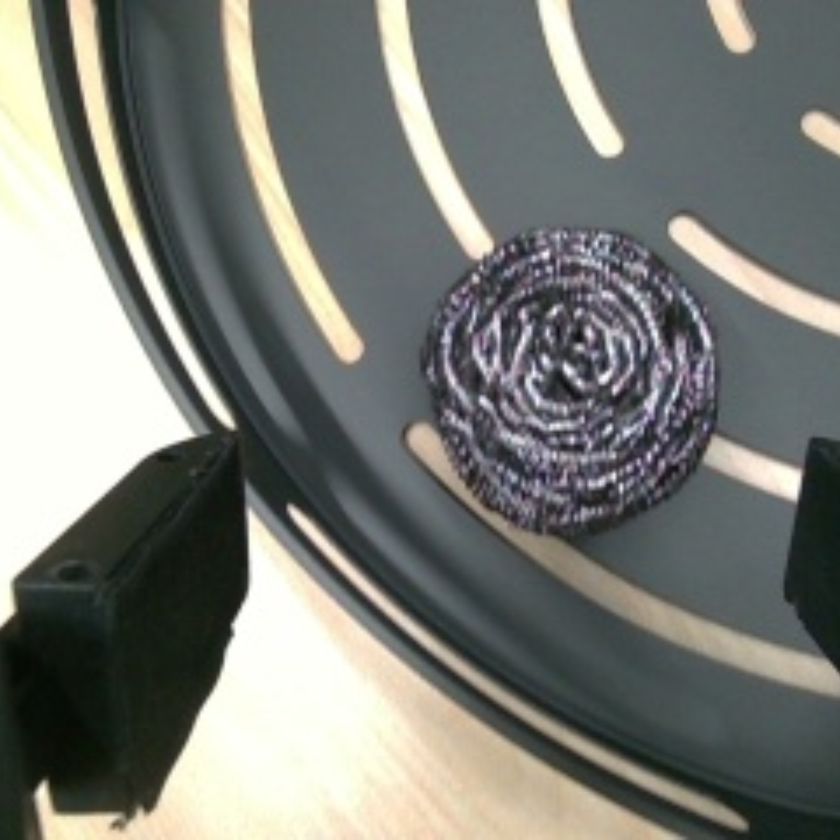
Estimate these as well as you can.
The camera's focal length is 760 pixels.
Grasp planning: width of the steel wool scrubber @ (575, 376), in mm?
~56 mm.

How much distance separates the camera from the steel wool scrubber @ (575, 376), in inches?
~5.6 in.

